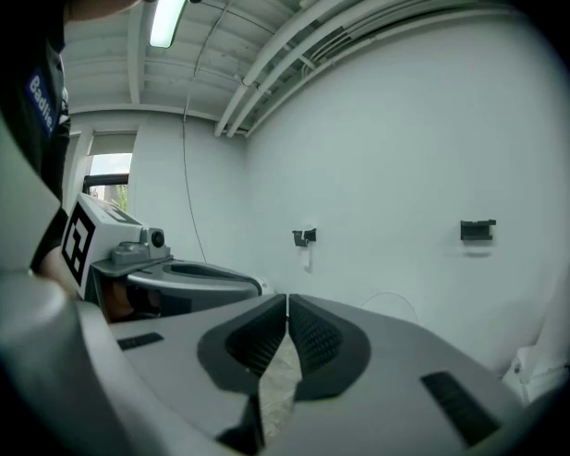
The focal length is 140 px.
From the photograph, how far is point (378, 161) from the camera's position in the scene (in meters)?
0.75

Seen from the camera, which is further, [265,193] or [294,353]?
[265,193]

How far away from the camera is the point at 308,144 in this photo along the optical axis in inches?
45.49

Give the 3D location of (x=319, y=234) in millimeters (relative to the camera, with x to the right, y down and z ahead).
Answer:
(289, 59, 1155)

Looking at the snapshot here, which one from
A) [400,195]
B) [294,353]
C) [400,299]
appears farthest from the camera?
[294,353]

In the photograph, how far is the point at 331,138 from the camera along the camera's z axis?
0.98 meters

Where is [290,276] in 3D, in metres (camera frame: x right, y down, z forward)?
(0.060, 0.522, 1.451)

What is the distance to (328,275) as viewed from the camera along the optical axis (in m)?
1.11

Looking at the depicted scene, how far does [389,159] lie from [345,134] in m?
0.40

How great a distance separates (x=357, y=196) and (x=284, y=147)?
985 mm

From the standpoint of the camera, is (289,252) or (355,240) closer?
(355,240)

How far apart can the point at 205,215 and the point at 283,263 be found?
1.17 metres

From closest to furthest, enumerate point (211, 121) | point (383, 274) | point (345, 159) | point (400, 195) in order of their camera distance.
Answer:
1. point (400, 195)
2. point (383, 274)
3. point (345, 159)
4. point (211, 121)

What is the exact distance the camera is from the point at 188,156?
154.5 cm

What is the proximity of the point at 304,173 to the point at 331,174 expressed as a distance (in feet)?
0.93

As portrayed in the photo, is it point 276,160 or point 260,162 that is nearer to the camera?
point 276,160

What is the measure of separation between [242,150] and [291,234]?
5.382 feet

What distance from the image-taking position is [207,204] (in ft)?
5.57

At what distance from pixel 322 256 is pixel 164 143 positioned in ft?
7.76

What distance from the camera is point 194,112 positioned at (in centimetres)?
137.7

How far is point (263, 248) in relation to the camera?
180.5cm

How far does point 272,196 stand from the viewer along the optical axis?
5.243 feet

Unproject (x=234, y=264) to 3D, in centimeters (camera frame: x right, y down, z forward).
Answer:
(-71.1, 51.4, 185.6)
